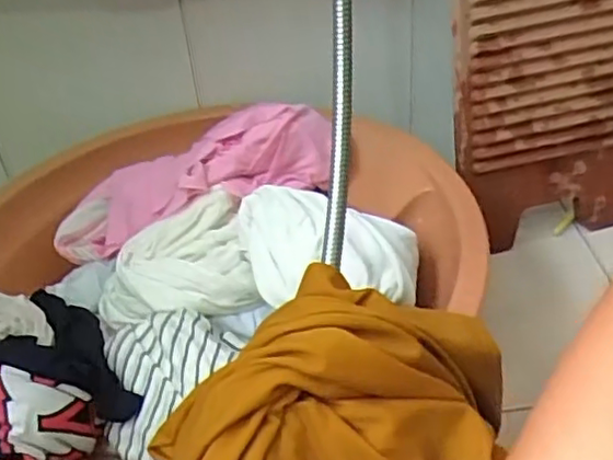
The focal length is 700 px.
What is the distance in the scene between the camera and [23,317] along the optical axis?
58.5 cm

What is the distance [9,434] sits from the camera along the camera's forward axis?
1.500ft

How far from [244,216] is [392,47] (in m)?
0.402

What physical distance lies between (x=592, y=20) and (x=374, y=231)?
0.321 metres

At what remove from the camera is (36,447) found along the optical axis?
46.4 centimetres

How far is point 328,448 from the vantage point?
372 millimetres

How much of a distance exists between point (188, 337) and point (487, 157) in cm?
37.7

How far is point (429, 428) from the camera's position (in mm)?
394

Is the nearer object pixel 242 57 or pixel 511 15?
pixel 511 15

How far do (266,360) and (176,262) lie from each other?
236mm

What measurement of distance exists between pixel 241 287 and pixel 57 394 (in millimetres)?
176

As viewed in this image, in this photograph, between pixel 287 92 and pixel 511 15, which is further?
pixel 287 92

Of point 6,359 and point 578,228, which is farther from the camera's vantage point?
point 578,228

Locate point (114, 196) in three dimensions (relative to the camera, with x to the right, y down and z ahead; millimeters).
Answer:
(-197, -34, 713)

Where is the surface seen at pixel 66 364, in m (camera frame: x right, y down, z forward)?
(-0.172, 0.096, 0.497)

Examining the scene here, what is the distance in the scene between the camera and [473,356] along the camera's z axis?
0.472 meters

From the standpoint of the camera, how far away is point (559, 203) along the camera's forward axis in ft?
2.660

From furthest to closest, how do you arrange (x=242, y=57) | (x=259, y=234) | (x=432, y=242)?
1. (x=242, y=57)
2. (x=432, y=242)
3. (x=259, y=234)

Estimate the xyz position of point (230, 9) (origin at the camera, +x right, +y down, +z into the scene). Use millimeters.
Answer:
(-84, -243, 771)

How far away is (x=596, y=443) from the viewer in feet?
0.864

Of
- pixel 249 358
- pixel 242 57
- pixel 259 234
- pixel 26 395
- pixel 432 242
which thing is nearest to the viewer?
pixel 249 358

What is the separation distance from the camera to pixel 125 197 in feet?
2.308

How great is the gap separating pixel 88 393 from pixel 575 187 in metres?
0.551
